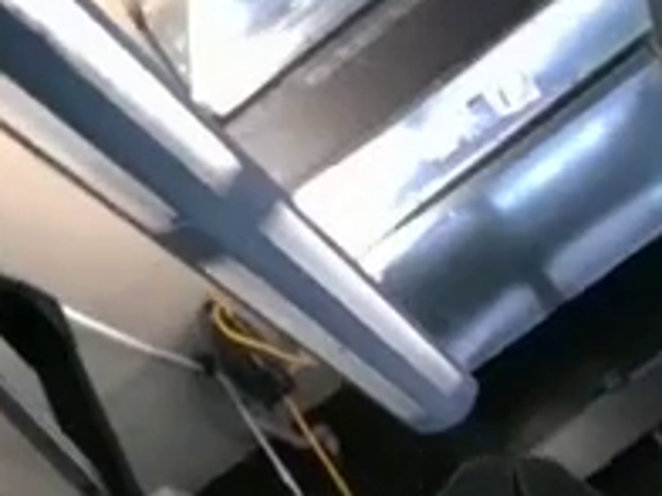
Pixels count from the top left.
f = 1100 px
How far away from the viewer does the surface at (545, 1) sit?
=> Looks like 245 cm.
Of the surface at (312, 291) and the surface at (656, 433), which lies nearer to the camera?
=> The surface at (312, 291) is the nearer one.
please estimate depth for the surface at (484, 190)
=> It's roughly 301 cm from the lens.
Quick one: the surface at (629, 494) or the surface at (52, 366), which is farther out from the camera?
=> the surface at (629, 494)
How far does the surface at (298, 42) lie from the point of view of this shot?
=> It's about 227 cm away.
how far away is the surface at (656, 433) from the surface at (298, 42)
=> Just about 200 cm.
